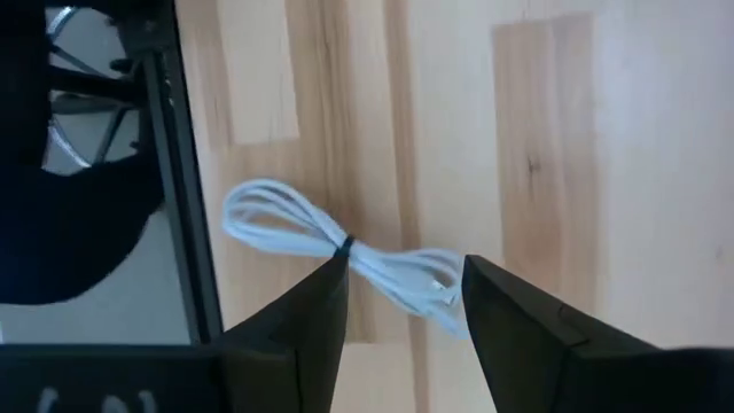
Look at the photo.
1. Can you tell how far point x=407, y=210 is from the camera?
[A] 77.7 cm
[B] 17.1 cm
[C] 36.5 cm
B
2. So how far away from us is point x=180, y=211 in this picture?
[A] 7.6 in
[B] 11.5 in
A
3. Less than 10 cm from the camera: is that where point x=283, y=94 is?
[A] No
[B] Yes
A
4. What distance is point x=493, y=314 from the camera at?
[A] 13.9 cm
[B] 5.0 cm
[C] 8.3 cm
C
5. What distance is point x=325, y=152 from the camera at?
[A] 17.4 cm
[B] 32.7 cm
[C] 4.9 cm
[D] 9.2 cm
A
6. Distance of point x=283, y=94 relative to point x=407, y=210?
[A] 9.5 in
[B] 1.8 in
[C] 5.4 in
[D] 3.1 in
D
